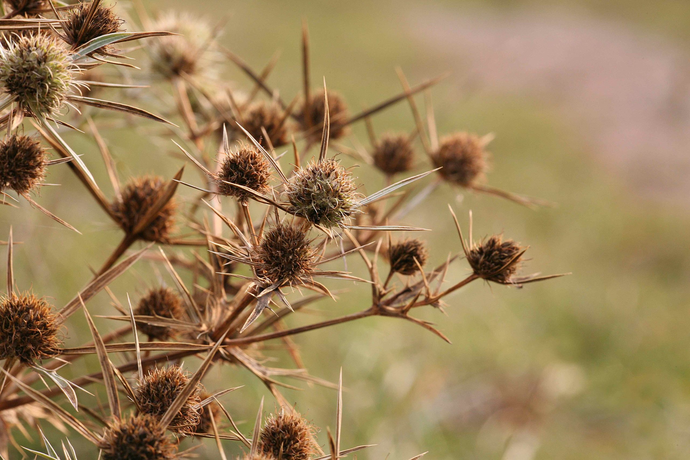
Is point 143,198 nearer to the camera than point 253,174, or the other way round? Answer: Point 253,174
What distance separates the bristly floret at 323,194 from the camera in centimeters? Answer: 13.2 centimetres
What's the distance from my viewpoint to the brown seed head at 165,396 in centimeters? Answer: 12.7 centimetres
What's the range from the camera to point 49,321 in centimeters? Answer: 13.7 centimetres
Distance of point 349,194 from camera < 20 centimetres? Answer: Yes
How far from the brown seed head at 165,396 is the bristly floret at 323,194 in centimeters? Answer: 4.6 centimetres
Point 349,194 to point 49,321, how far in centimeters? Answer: 6.2 centimetres
